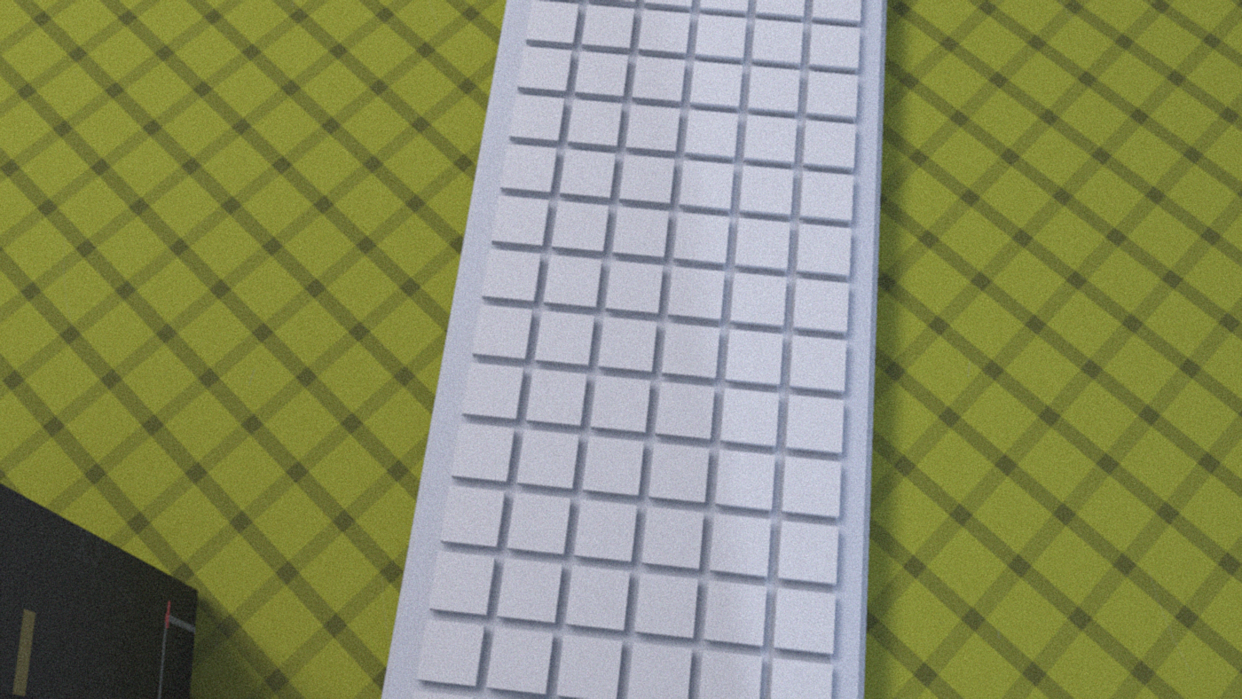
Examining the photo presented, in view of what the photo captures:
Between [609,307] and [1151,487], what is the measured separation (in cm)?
17.2

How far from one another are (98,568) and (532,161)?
6.97 inches

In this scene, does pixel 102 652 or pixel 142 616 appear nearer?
pixel 102 652

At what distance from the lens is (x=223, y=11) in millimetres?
423

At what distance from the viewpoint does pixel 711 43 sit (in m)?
0.39

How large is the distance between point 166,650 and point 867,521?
0.643ft

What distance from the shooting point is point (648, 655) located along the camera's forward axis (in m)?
0.32

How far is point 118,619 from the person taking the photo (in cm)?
28.7

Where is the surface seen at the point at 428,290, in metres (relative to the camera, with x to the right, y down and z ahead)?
(-0.062, -0.019, 0.381)

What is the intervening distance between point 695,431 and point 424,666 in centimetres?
10.0

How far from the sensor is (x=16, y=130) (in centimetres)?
40.5

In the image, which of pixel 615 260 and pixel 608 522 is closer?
pixel 608 522

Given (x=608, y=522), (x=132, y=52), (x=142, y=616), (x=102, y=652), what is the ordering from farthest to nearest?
1. (x=132, y=52)
2. (x=608, y=522)
3. (x=142, y=616)
4. (x=102, y=652)

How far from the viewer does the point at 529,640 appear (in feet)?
1.05

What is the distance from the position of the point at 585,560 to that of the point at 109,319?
175mm

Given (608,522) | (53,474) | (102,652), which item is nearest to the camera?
(102,652)

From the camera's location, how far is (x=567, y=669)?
318mm

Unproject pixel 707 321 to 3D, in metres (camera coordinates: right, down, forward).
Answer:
(0.026, -0.009, 0.359)

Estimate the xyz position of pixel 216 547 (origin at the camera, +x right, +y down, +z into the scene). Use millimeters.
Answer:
(-120, 59, 350)

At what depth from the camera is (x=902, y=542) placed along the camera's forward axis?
0.35m

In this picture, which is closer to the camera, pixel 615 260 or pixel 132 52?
pixel 615 260

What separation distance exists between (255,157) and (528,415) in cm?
14.0

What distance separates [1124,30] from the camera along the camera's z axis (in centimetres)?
41.7
